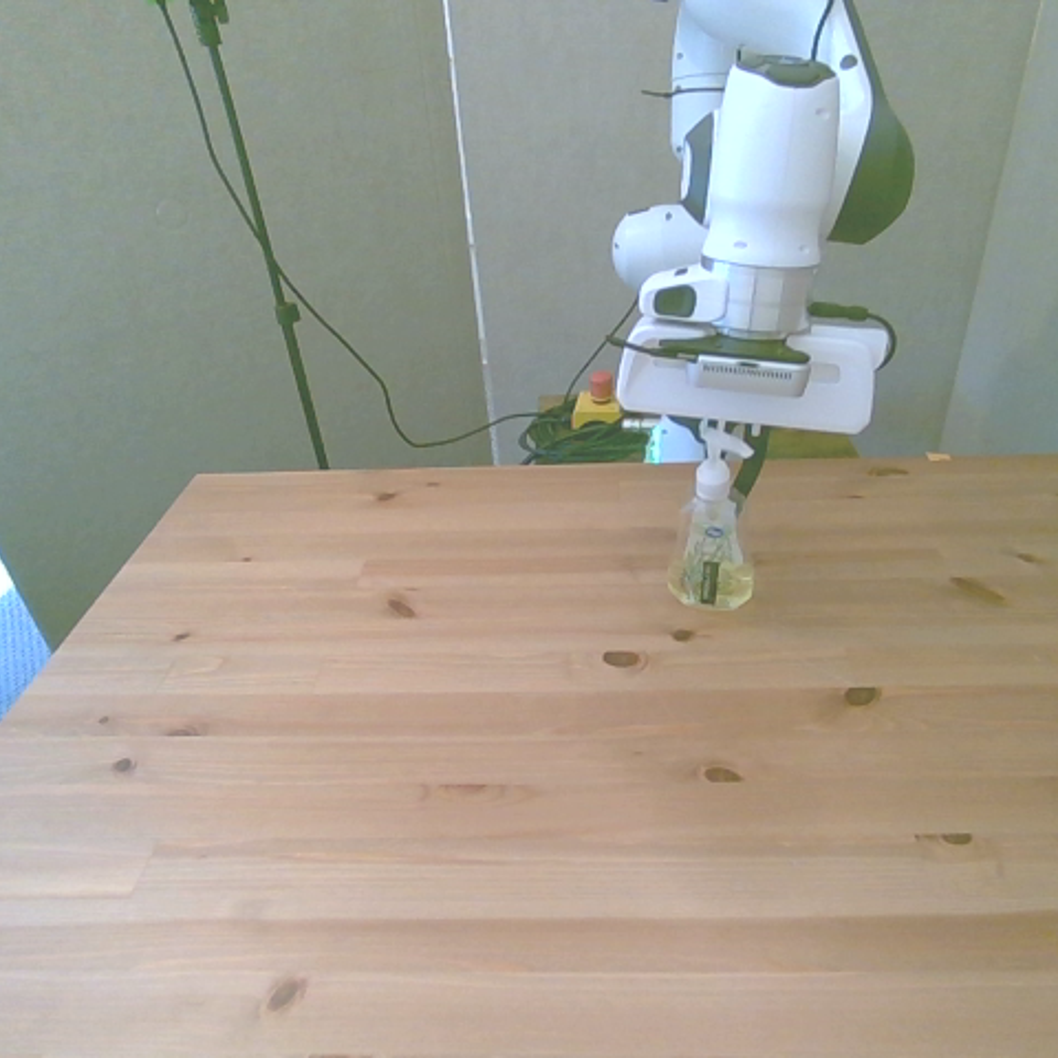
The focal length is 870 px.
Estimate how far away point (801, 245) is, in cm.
60.7
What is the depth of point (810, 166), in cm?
57.9
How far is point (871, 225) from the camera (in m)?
0.680
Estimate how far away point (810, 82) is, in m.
0.565
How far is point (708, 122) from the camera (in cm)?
65.1
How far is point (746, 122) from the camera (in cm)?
57.5
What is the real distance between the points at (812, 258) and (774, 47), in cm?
27.9
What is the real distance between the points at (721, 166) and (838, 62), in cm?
20.8
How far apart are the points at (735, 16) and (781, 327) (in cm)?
32.7
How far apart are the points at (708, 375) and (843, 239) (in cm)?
16.3
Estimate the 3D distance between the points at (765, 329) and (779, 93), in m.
0.152
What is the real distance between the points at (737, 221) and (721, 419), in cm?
15.5
